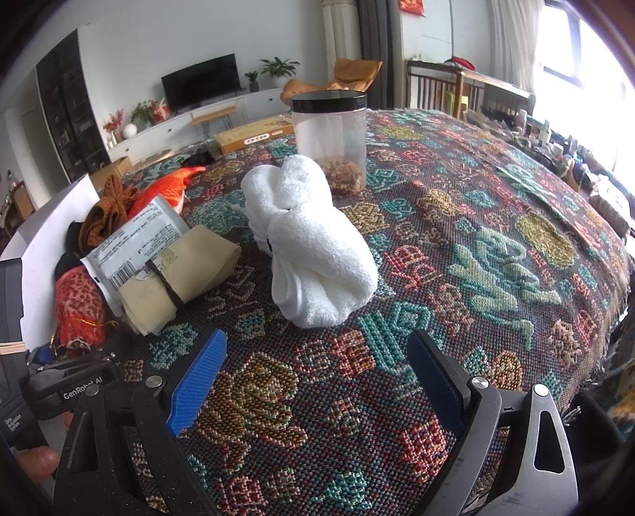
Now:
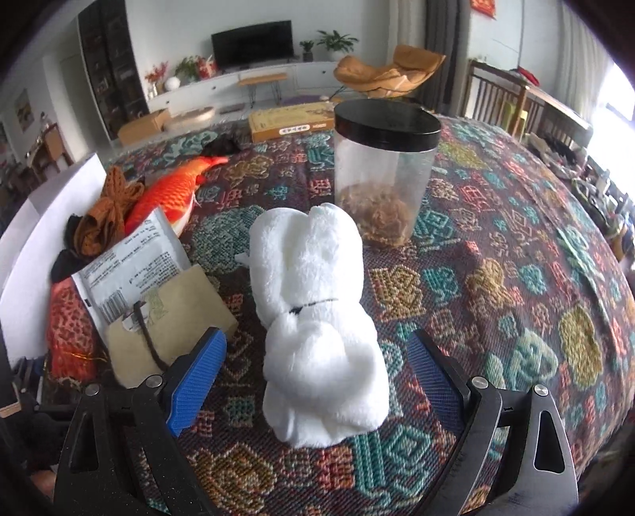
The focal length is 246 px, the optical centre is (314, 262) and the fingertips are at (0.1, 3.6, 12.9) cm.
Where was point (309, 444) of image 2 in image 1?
[320, 315]
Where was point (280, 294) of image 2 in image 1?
[273, 203]
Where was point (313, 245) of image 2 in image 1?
[290, 175]
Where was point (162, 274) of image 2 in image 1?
[168, 241]
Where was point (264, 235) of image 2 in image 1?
[254, 177]
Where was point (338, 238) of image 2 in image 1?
[307, 169]
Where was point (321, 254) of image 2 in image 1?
[297, 178]
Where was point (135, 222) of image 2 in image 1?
[137, 212]
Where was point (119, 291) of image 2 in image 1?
[128, 262]
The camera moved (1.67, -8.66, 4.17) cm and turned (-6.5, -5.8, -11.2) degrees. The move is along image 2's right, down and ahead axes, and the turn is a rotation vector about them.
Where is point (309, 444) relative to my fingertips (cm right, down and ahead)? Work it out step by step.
In image 1: (320, 315)
Lens distortion: too large to triangulate
Depth by eye: about 11.2 cm
Right of the camera: about -0.3 cm
Down from the camera: about 10.3 cm
Offset = (right, down, depth) - fingertips = (-0.3, 10.3, 11.2) - (0.1, 3.6, 12.9) = (-0.4, 6.7, -1.7) cm
Between the fingers? no
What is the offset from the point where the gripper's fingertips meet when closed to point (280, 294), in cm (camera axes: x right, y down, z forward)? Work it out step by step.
In image 1: (273, 203)
Lens distortion: small
With the camera's turn undone = (273, 203) rotated by (6.5, 5.8, 11.2) degrees = (312, 169)
Parallax in y = 169 - 294 = -125 px
Pixels from centre = 169 - 262 = -93 px
Depth = (focal length * move down - pixels from centre * move ahead) / parallax = (246 * (-8.66) - (-93) * 4.17) / (-125) = (-2130.36 - (-387.81)) / (-125) = -1742.55 / (-125) = 13.9 cm
Right of the camera = (x - centre x) * depth / focal length = (280 - 314) * 13.9 / 246 = -1.9 cm
Down from the camera = (y - centre y) * depth / focal length = (294 - 262) * 13.9 / 246 = 1.8 cm
Offset = (right, down, depth) - fingertips = (-1.9, 1.8, 13.9) - (0.1, 3.6, 12.9) = (-2.0, -1.8, 1.0) cm
Between the fingers? maybe
